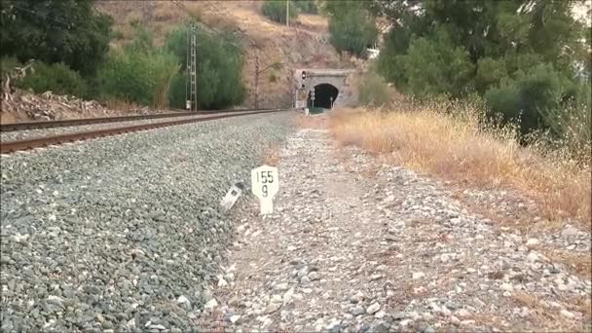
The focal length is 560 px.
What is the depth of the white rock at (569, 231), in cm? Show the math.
Edges: (561, 231), (578, 231)
Real size: about 15.1 cm
Size in the image = 578 - 561 = 17 px
Depth = focal length * real size / size in the image = 560 * 15.1 / 17 = 497.4 cm
